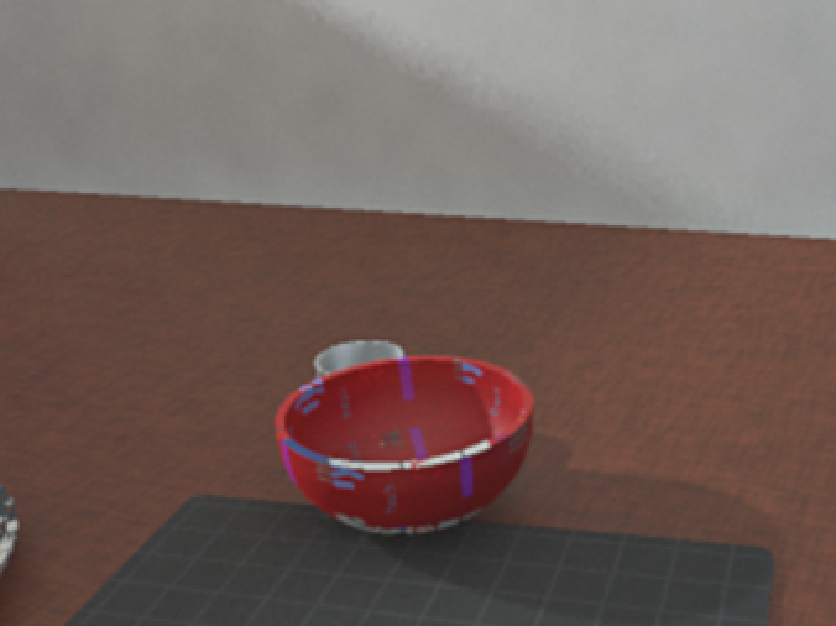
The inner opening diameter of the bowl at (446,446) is 11.5 cm.
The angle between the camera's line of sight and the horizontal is 21 degrees.
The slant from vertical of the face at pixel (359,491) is 7 degrees.
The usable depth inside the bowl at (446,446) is 4.9 cm.
